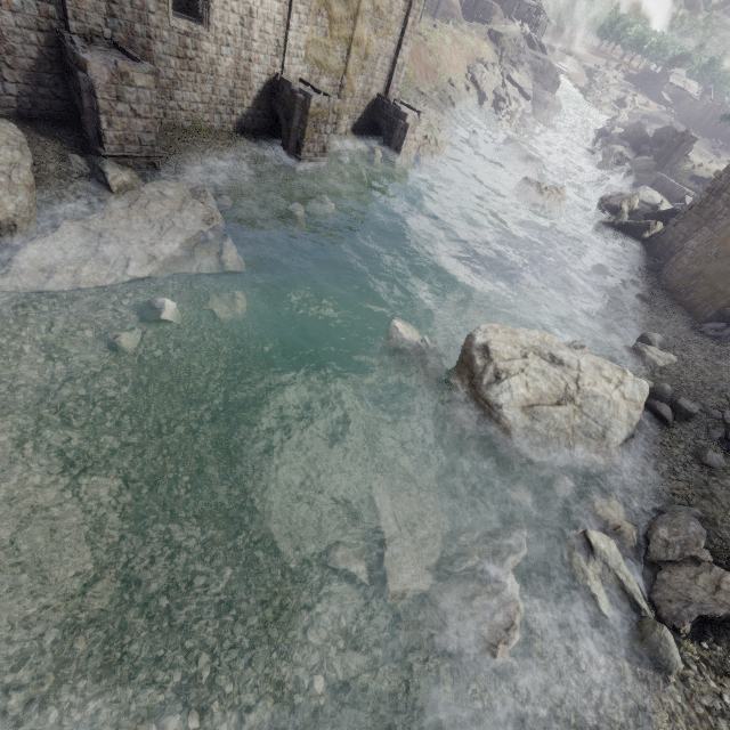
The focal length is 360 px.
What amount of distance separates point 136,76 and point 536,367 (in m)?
17.6

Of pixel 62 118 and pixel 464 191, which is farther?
pixel 464 191

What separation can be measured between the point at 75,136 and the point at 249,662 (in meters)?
19.4

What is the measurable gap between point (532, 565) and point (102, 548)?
414 inches

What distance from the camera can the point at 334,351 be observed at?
14133 millimetres

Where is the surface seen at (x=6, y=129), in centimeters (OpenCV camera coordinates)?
(-1155, -758, 1175)

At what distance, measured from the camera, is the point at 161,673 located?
22.6 ft

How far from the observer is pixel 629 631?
335 inches

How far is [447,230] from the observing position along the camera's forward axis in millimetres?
24172

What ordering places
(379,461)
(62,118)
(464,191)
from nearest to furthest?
(379,461) → (62,118) → (464,191)

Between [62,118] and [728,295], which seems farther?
[728,295]

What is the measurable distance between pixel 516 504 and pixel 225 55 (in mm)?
23350

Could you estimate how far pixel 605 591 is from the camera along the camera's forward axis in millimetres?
9008

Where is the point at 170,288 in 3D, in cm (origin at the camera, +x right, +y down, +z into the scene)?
(-696, -276, 1306)

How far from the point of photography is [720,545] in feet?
34.0

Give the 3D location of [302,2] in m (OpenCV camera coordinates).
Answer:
(-3.14, -18.28, 18.42)

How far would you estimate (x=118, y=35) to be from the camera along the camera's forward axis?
47.6 ft

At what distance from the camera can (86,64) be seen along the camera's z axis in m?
12.6

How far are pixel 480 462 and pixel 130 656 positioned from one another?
10.2m

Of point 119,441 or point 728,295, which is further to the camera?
point 728,295

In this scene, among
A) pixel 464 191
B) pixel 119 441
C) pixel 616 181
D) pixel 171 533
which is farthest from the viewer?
pixel 616 181

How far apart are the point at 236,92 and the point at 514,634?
25030mm

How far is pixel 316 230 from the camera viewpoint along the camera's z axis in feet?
61.2
